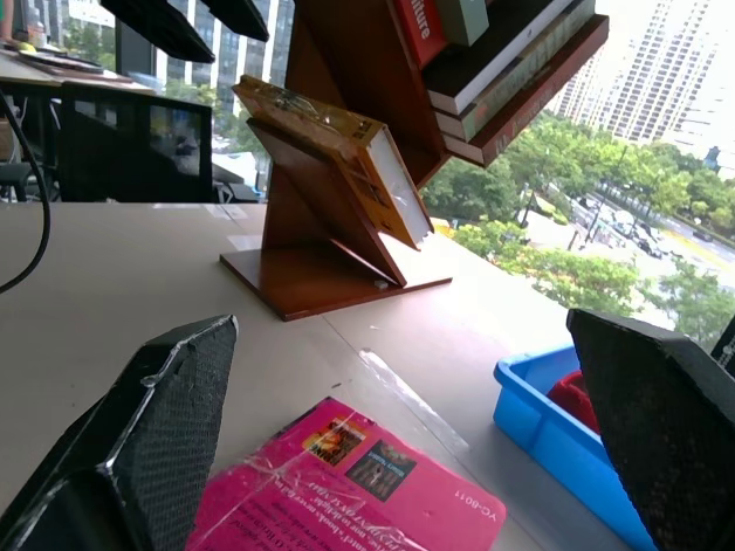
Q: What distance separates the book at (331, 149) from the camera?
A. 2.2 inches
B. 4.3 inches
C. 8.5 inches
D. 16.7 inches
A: D. 16.7 inches
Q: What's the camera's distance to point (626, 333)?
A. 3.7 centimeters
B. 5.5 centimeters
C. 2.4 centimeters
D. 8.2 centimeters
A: D. 8.2 centimeters
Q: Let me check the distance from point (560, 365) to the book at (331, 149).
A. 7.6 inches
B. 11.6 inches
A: B. 11.6 inches
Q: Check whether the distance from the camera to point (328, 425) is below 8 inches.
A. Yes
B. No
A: B. No
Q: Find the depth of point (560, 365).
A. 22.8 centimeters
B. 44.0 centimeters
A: B. 44.0 centimeters
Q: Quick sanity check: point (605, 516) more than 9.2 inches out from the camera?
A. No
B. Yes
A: B. Yes
